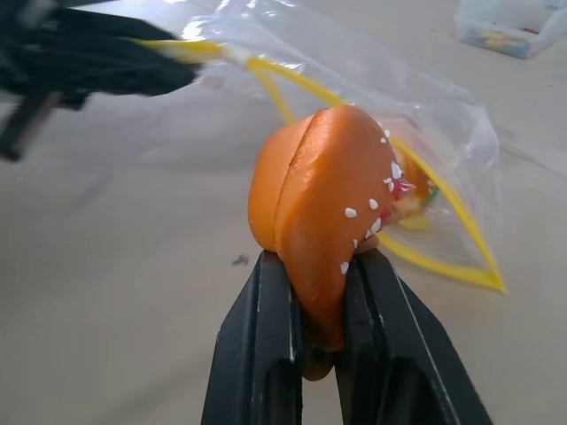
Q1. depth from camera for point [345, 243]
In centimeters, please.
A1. ~6.9 centimeters

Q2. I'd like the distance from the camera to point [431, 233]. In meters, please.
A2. ~0.202 meters

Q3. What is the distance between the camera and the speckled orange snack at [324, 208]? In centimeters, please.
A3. ~6.8 centimeters

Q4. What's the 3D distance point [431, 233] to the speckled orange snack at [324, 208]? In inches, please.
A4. ~6.2 inches

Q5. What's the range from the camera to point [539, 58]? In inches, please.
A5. ~15.1 inches

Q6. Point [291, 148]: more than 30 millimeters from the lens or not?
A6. Yes

